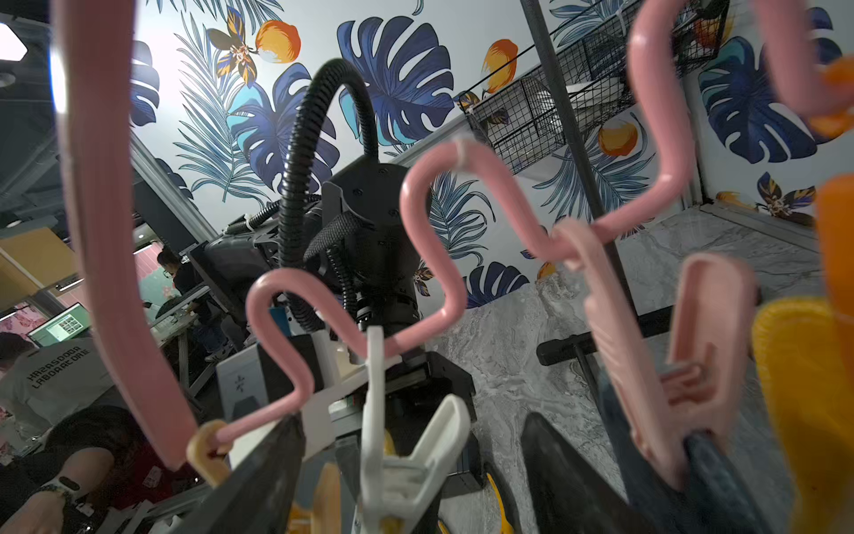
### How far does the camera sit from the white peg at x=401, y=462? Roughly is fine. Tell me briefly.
Its depth is about 9 cm.

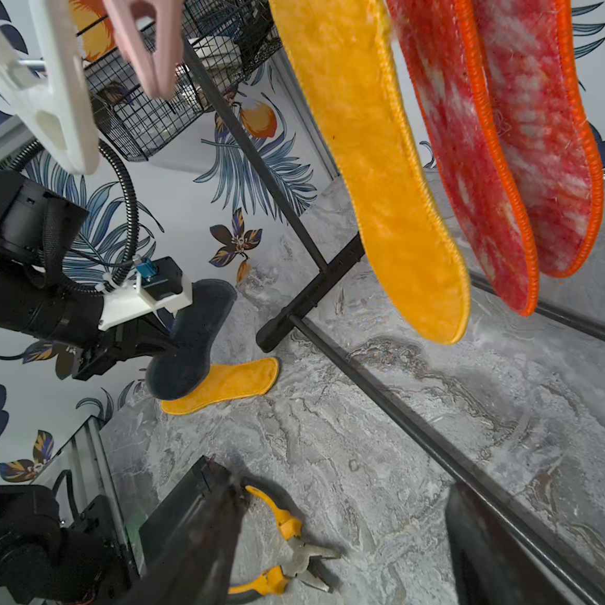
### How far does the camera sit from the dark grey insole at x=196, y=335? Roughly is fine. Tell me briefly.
Its depth is about 46 cm.

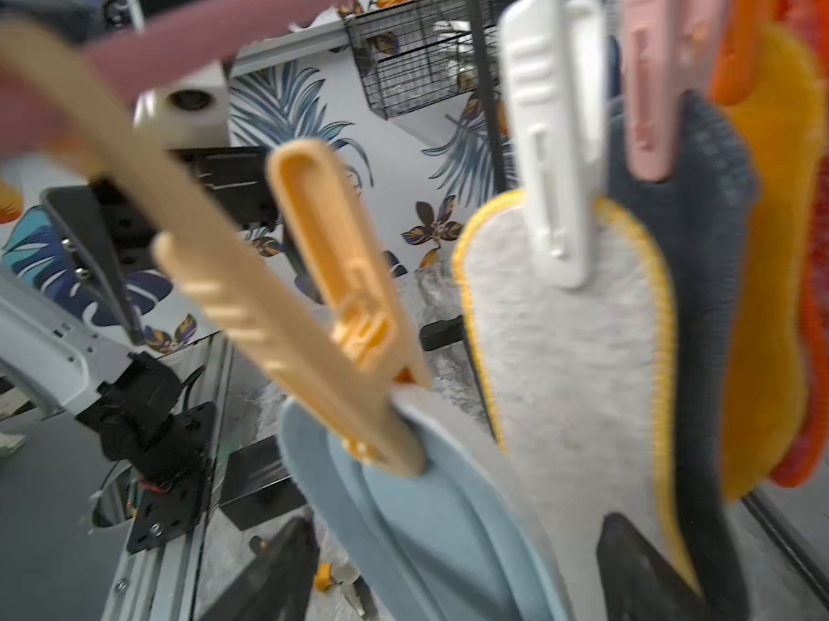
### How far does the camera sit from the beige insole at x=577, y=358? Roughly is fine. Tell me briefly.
Its depth is about 11 cm.

